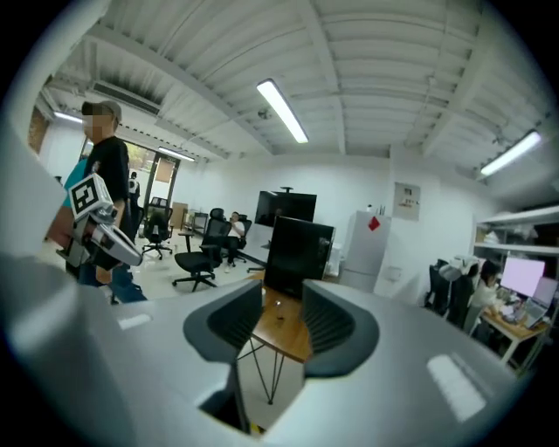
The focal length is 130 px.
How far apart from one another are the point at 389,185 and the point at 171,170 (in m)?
6.599

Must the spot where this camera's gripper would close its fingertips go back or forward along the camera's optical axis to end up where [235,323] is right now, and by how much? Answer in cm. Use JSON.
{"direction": "back", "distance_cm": 4.4}

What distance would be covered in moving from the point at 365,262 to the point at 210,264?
2.005 m

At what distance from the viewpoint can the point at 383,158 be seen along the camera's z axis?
1.947 metres

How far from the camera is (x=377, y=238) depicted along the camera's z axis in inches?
59.94

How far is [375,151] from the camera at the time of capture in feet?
6.686

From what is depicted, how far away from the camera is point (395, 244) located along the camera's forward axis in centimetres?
164.3

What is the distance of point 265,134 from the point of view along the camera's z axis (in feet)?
8.419

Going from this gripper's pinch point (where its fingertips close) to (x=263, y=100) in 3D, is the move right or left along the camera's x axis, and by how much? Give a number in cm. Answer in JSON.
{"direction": "left", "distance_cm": 26.3}

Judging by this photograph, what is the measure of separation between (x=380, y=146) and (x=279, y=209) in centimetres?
229.1

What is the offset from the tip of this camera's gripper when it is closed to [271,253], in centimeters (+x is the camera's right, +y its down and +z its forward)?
(-5.7, 16.1, 73.1)

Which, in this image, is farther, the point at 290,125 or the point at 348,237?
the point at 348,237

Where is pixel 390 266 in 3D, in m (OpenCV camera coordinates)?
(1.704, 0.715, 1.631)

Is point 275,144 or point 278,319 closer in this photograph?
point 278,319

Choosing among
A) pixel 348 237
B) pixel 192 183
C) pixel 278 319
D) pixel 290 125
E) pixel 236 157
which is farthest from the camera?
pixel 192 183

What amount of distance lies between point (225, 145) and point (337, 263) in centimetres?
401.5

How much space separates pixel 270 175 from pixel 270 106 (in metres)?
1.560

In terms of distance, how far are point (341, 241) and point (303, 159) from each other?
189.2 cm

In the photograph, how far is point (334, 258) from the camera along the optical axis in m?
1.303

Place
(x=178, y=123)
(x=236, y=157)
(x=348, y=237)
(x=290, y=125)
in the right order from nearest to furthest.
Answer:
1. (x=290, y=125)
2. (x=348, y=237)
3. (x=178, y=123)
4. (x=236, y=157)

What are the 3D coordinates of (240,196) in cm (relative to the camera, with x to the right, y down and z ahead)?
(-108.9, -64.5, 342.3)

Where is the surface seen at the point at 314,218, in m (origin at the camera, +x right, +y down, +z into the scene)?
(0.641, -0.039, 2.444)

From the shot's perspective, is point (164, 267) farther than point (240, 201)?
No

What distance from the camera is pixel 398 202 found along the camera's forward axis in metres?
1.665

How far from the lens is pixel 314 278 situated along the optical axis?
0.711 metres

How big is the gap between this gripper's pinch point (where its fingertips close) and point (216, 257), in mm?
1783

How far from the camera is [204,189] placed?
4383 mm
